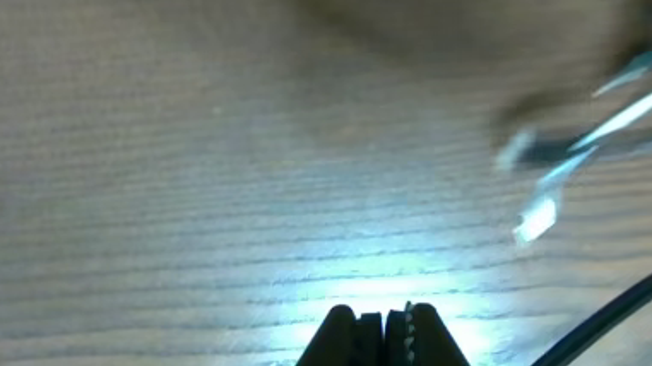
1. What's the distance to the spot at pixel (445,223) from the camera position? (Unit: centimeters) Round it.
21 cm
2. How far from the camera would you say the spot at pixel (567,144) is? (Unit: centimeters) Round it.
20 cm
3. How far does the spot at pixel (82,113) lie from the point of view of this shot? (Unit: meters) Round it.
0.21 m
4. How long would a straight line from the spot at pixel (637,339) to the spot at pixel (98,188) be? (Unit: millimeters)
217 mm
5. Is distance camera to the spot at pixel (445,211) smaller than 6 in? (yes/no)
no
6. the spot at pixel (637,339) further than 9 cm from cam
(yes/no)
yes
